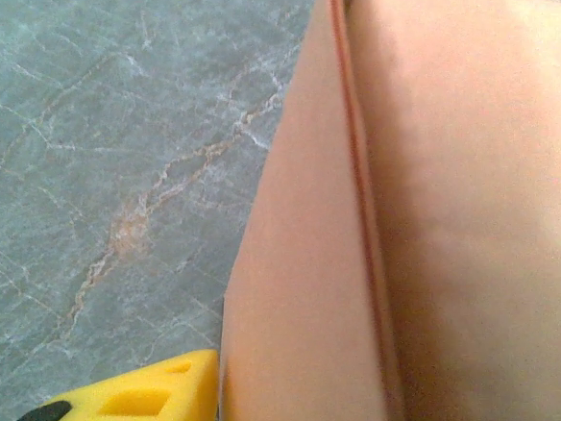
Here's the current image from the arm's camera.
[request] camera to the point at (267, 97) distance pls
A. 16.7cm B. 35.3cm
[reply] A
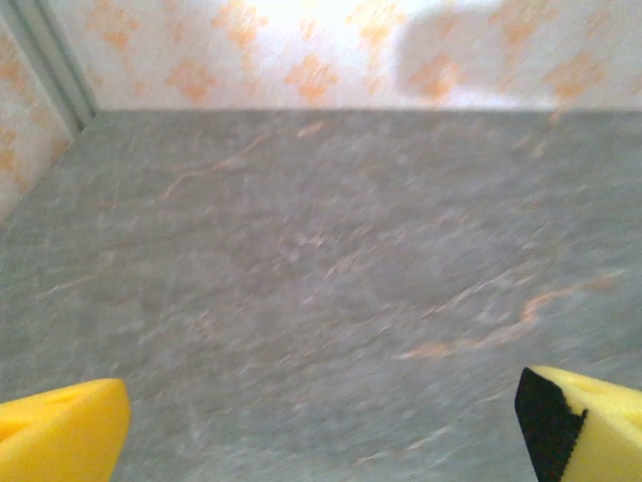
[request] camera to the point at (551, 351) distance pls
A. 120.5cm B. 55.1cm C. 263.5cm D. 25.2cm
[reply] D
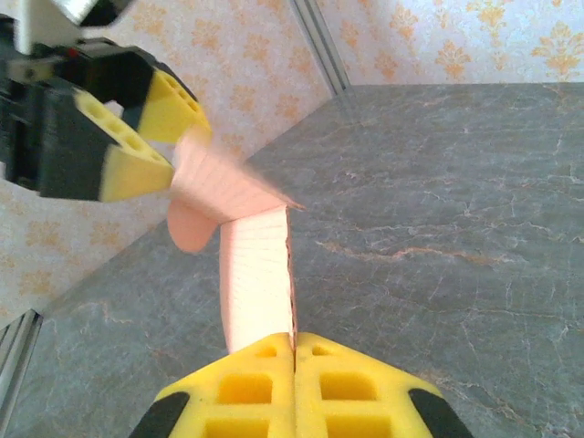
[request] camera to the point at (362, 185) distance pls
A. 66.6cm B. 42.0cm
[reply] B
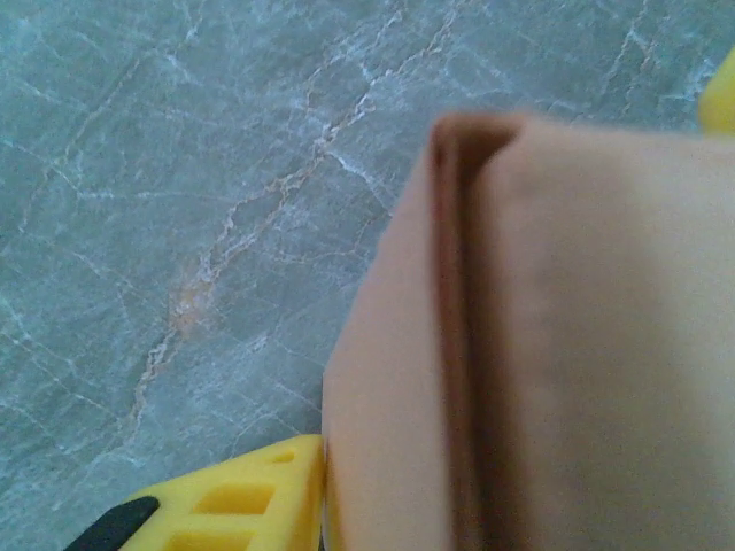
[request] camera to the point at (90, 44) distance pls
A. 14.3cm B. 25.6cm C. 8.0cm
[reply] A
